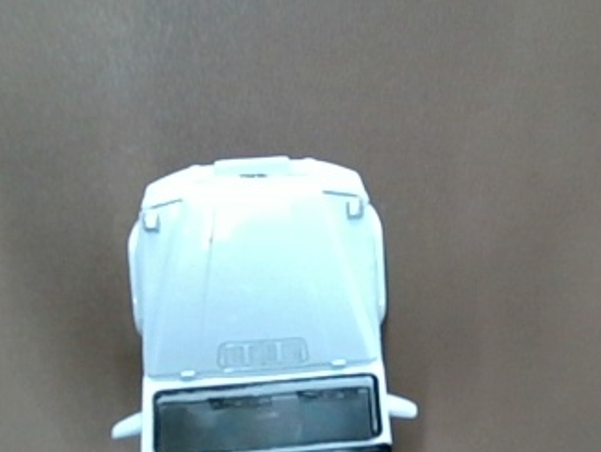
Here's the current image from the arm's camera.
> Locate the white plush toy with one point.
no white plush toy in view
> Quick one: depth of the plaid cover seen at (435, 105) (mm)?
not in this picture
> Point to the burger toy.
burger toy not found
